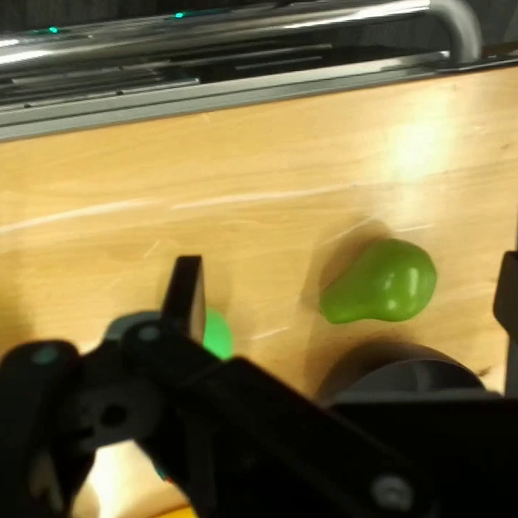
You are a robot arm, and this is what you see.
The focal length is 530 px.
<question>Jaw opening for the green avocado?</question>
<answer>8.0 centimeters</answer>
